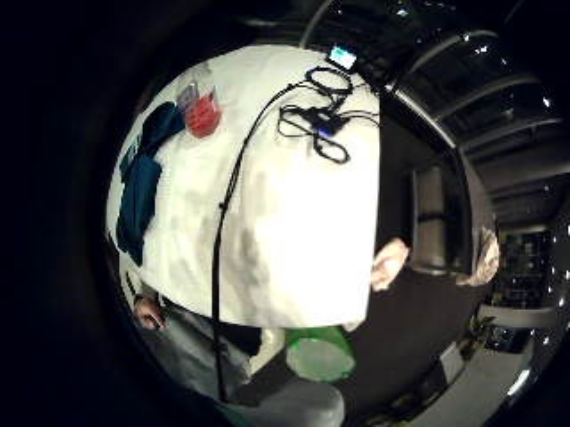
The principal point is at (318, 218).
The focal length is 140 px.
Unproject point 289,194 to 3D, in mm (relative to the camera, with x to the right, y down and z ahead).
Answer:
(-50, -40, 224)

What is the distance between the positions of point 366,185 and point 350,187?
0.121ft

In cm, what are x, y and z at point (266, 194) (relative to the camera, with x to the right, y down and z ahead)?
(-8.8, -3.9, 21.5)

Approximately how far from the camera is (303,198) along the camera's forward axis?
0.748 feet

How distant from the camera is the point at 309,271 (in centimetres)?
21.4

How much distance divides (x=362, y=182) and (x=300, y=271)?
0.20 m

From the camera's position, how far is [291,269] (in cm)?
20.9

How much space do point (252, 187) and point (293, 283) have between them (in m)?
0.18

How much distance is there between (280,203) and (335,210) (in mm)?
95

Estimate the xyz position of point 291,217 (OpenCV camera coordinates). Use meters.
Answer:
(-0.045, 0.000, 0.220)

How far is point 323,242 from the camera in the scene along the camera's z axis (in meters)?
0.22

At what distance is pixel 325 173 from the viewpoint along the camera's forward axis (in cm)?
24.2

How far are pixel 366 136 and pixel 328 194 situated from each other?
0.19m

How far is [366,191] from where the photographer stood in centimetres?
25.6

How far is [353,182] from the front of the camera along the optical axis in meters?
0.25

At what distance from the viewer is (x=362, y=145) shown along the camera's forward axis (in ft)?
0.90

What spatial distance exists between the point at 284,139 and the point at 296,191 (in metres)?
0.11

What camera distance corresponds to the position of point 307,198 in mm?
229
